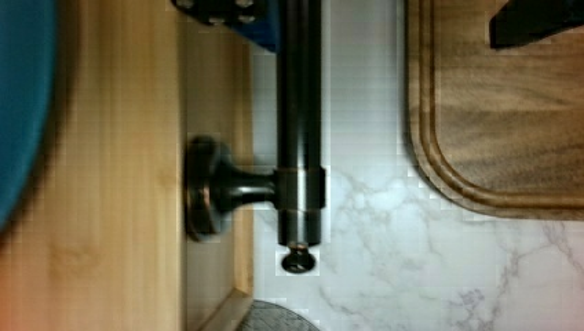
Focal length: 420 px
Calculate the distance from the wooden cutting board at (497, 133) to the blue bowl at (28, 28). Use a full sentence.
The estimated distance from the blue bowl at (28, 28) to the wooden cutting board at (497, 133) is 9.3 in.

